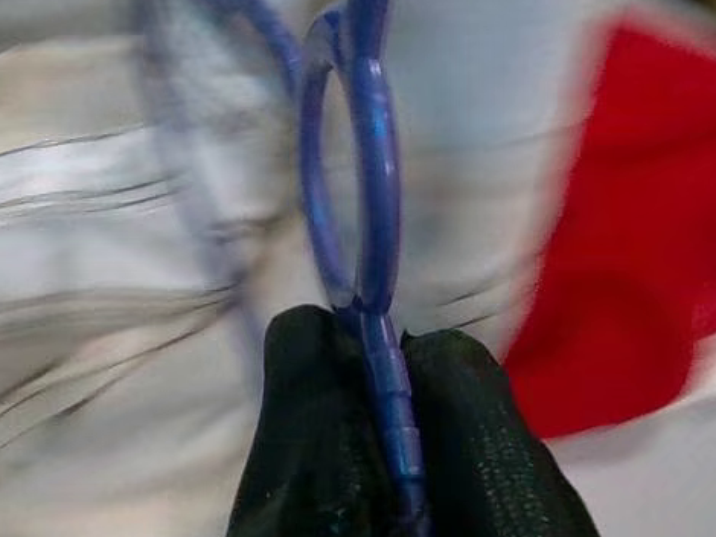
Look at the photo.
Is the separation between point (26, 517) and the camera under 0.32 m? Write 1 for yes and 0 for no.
1
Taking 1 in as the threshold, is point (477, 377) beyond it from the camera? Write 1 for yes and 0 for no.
1
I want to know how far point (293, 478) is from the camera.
The depth of point (293, 478) is 60 mm.
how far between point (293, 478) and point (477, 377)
Measured in 3D, the distance from point (293, 478) to point (477, 377) is 27 mm.
